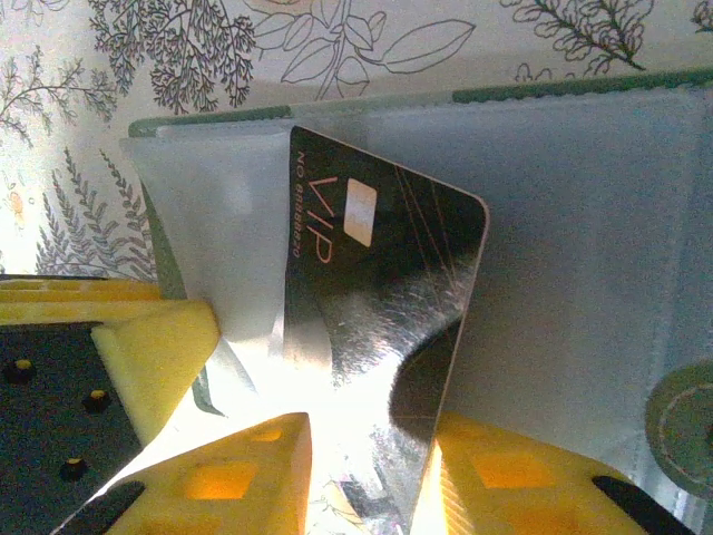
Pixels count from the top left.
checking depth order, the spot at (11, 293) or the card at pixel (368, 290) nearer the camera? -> The card at pixel (368, 290)
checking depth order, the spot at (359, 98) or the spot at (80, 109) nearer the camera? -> The spot at (359, 98)
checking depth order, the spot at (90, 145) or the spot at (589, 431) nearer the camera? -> The spot at (589, 431)
